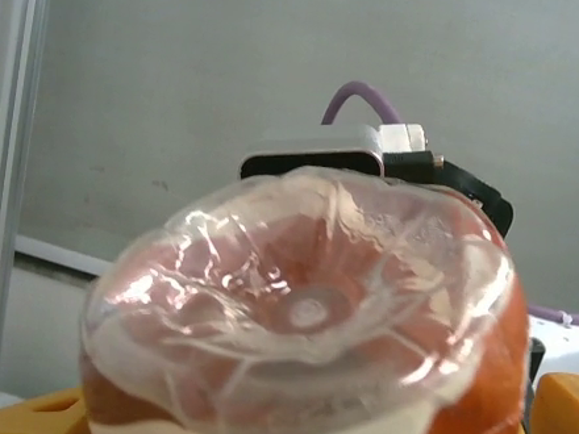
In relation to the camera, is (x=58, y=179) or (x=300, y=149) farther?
(x=58, y=179)

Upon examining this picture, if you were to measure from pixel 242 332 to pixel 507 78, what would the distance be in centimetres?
74.8

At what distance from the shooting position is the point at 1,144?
0.818m

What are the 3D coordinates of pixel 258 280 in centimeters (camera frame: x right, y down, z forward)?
(-0.5, 1.0, 7.8)

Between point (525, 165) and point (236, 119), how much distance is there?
1.430ft

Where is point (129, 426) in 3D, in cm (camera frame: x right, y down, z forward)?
(-1.9, 2.5, 6.3)

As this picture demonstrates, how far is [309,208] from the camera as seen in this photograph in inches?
3.31

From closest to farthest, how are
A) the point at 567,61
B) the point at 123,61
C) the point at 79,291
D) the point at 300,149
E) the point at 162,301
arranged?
the point at 162,301, the point at 300,149, the point at 567,61, the point at 123,61, the point at 79,291

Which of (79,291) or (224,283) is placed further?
(79,291)

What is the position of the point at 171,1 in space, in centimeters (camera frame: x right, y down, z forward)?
(-17.5, -32.2, 77.9)

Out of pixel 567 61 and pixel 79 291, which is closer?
pixel 567 61

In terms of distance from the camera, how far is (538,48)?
69.6cm

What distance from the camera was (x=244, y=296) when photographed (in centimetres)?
7.6

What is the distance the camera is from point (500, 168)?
0.739 m

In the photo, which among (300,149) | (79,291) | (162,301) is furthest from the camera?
(79,291)

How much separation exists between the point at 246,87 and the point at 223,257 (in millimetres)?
732

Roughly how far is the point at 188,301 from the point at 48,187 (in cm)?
89.6

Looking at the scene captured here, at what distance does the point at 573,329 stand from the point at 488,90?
46.3 cm

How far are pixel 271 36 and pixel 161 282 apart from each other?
0.738 m

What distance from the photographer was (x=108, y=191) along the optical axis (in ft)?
2.828

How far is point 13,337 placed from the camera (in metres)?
0.969

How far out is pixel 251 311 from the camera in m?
0.073

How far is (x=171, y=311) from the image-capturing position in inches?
2.82
